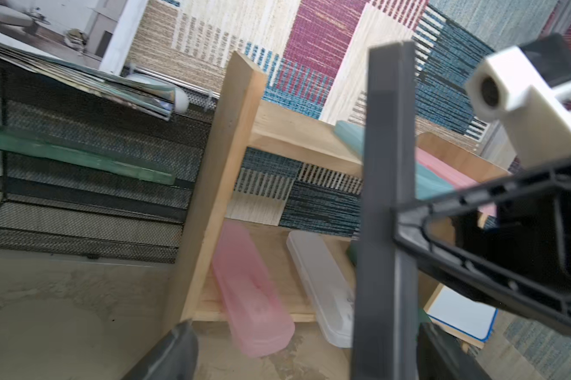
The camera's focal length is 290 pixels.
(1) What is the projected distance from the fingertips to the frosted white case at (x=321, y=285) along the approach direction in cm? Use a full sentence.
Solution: The axial distance from the jaws to the frosted white case at (x=321, y=285) is 25.4 centimeters.
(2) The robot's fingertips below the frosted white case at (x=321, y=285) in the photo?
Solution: Yes.
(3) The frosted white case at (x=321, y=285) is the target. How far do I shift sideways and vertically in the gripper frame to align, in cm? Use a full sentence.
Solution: To center the frosted white case at (x=321, y=285) on the tool axis, the gripper moves 1.7 centimeters to the right and 24.8 centimeters down.
